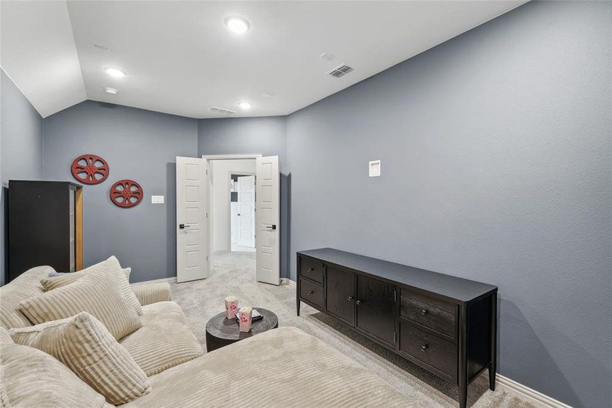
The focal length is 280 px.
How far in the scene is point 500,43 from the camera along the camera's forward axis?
211cm

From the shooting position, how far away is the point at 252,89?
359cm

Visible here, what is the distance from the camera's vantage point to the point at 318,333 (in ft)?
9.39

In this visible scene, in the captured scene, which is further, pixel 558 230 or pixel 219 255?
pixel 219 255

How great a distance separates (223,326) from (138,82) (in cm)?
303

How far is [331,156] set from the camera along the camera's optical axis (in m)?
3.78

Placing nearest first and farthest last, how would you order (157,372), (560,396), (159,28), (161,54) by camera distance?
(157,372), (560,396), (159,28), (161,54)

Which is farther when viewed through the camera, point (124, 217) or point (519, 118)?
point (124, 217)

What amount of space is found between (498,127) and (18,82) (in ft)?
13.3

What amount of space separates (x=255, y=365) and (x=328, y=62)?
274 cm

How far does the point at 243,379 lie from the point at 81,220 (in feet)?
10.4

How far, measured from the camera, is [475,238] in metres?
2.27

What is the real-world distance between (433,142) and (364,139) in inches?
34.9

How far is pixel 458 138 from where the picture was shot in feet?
7.84

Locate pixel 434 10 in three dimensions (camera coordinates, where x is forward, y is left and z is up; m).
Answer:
(2.08, -0.95, 1.43)

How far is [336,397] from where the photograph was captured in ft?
3.71

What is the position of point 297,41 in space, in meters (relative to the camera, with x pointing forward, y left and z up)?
(2.51, 0.08, 1.44)

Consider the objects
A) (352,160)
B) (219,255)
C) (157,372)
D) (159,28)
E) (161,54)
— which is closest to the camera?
(157,372)

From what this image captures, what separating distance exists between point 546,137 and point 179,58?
3.18m

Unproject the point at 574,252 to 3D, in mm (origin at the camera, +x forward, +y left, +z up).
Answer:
(1782, -1696, -307)

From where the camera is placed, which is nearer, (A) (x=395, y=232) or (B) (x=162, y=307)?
(B) (x=162, y=307)

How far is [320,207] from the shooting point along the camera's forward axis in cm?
399

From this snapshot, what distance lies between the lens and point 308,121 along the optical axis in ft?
13.9
